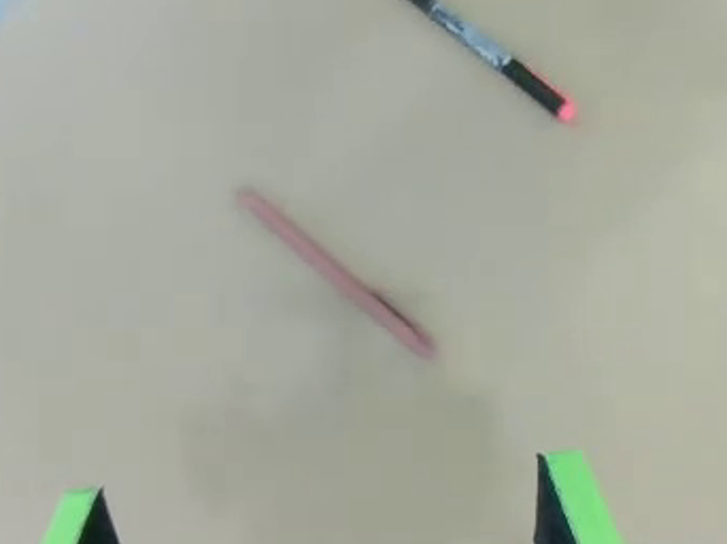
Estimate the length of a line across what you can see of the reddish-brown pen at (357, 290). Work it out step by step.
Actual span ≈ 14.1 cm
Opposite edges: (241, 192), (434, 355)
Apparent span = √((434 − 241)² + (355 − 192)²) = 253 px
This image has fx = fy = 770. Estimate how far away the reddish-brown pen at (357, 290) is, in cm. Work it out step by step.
Distance = focal length × actual span / apparent span = 770 × 14.1 / 253 = 42.9 cm
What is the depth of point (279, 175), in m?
0.43
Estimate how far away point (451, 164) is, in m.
0.42
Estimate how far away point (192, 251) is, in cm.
43.8
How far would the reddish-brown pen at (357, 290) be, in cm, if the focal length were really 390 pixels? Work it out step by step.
Distance = focal length × actual span / apparent span = 390 × 14.1 / 253 = 21.7 cm
